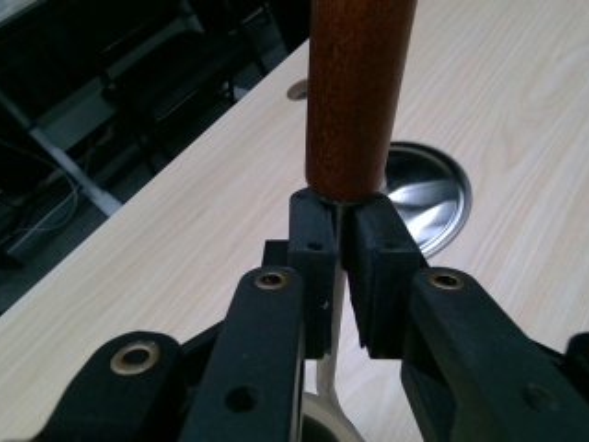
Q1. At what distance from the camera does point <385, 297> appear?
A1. About 8.1 cm.

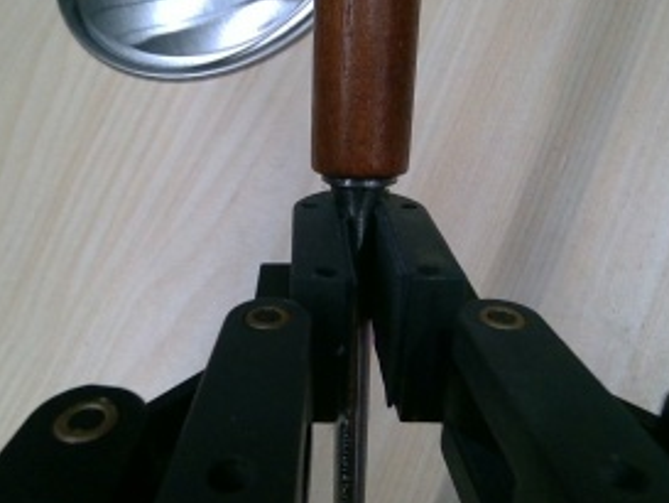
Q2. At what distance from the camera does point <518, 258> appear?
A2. About 18.3 cm.

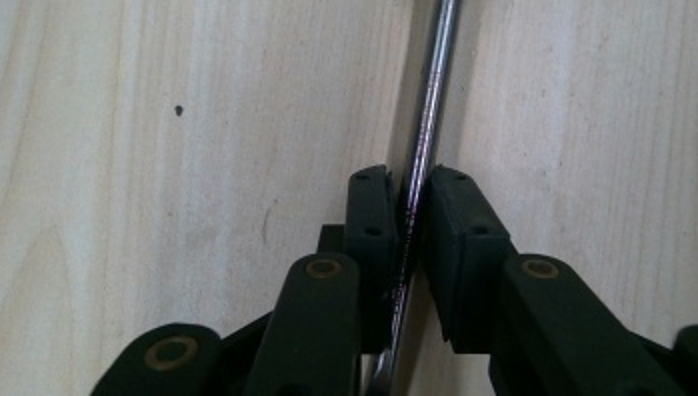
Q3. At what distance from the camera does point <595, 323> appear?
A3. About 5.8 cm.

